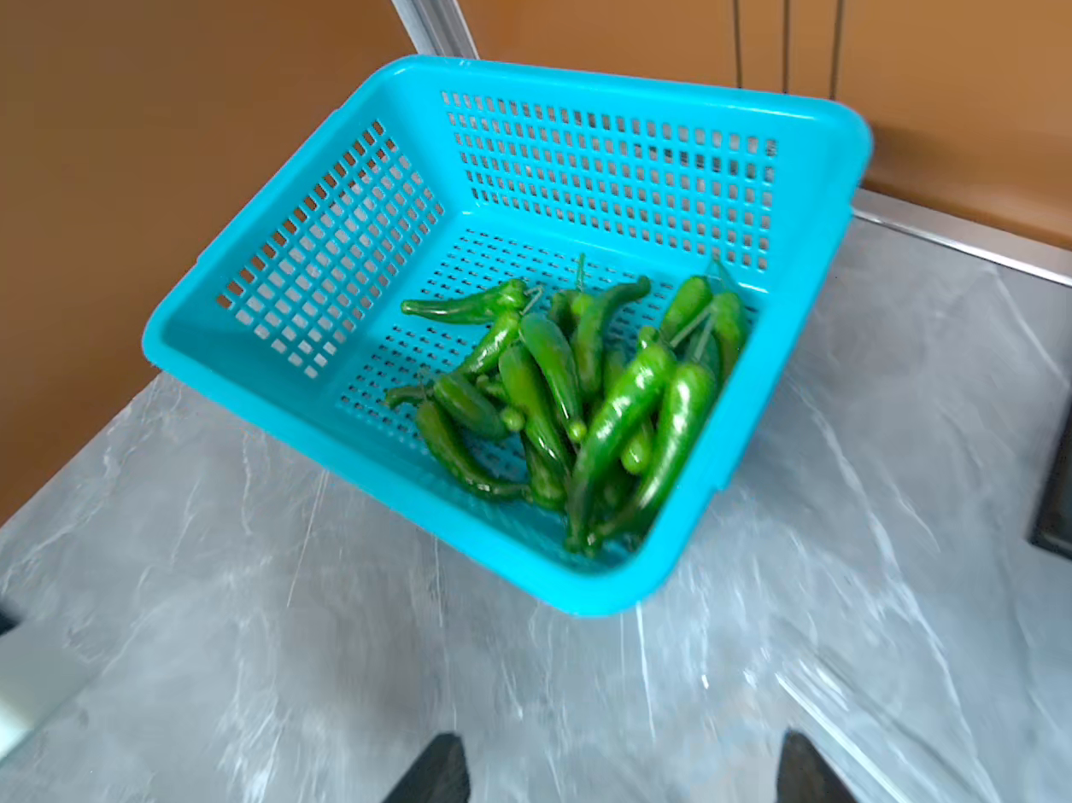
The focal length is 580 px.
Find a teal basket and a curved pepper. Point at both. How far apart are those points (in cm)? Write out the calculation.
Teal basket: at (473, 174), depth ≈ 45.2 cm
Curved pepper: at (473, 309), depth ≈ 40.4 cm
Difference across the image ≈ 10.9 cm
Depth difference = 45.2 - 40.4 = 4.8 cm
Distance = √(difference across the image² + depth difference²) = √(10.9² + 4.8²) = 11.9 cm
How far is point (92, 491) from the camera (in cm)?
44.3
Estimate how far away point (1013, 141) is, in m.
0.34
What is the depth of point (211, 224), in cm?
50.9
